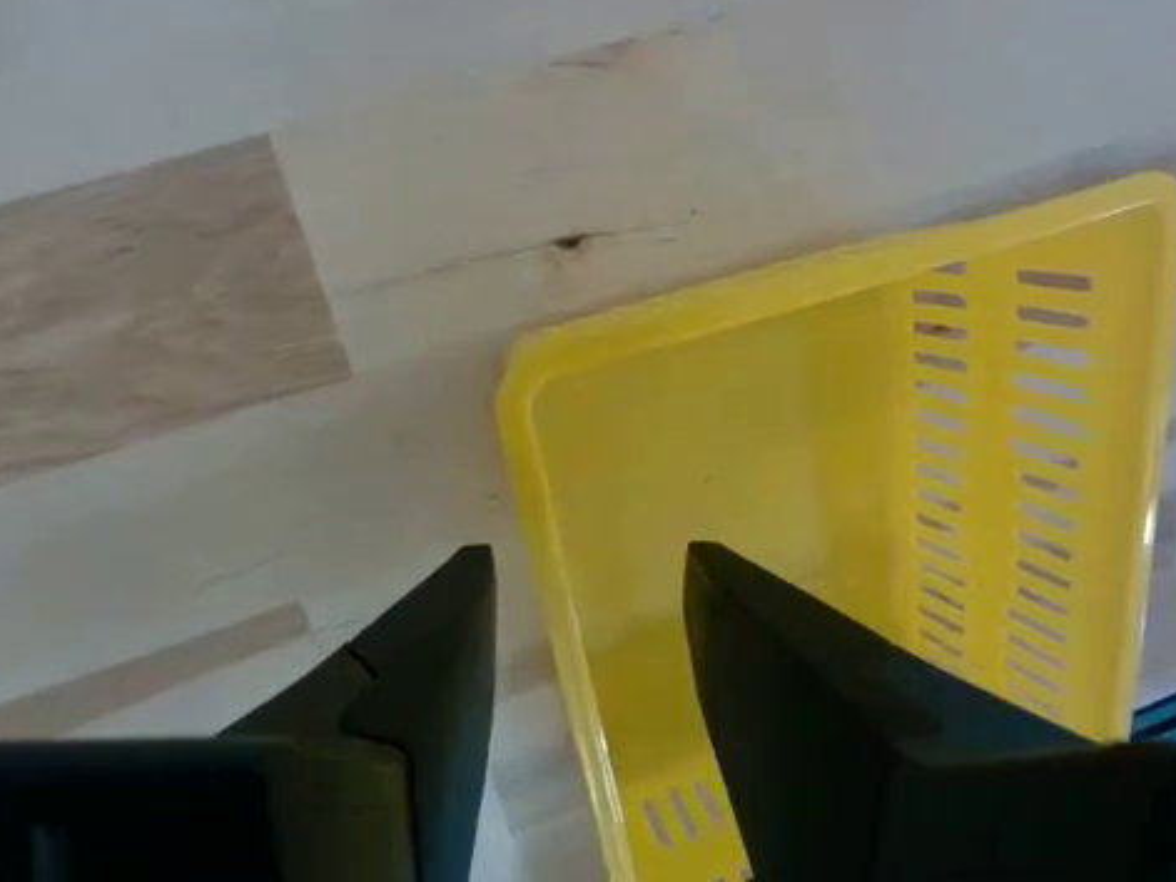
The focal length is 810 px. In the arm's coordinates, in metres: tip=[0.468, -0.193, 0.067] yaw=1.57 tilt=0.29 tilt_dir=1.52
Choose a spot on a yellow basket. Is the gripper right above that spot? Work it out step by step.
Yellow basket: at (858, 459)
Where the gripper would land: (472, 424)
Offset right in the image ≈ 0.095 m
Offset up in the image ≈ -0.018 m
Image right, in the arm's axes = (cos(yaw), sin(yaw)) = (cos(1.57), sin(1.57)) = (0.001, 1.000)
Image up, in the arm's axes = (-sin(yaw), cos(yaw)) = (-1.000, 0.001)
Move = offset right · image right + offset up · image up = 0.095 · (0.001, 1.000) + (-0.018) · (-1.000, 0.001) = (0.018, 0.095) m
Goal = tip + move = (0.468, -0.193) + (0.018, 0.095) = (0.486, -0.098) m
Distance to move = √(0.018² + 0.095²) = 0.097 m
Lined up (within 0.02 m)? 0.097 ≥ 0.02, so no
